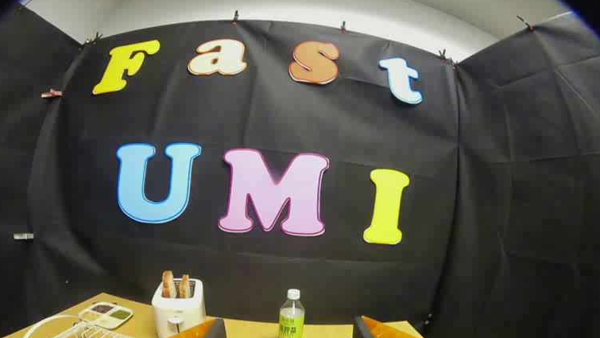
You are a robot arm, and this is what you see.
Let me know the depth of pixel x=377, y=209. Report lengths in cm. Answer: 85.8 cm.
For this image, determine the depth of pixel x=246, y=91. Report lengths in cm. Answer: 87.4 cm.
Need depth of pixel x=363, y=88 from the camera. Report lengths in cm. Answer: 94.0 cm.
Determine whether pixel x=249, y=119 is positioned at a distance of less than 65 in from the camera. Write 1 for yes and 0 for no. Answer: 1
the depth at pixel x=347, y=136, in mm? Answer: 891 mm.
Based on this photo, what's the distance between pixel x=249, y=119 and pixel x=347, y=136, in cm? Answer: 33.6 cm.
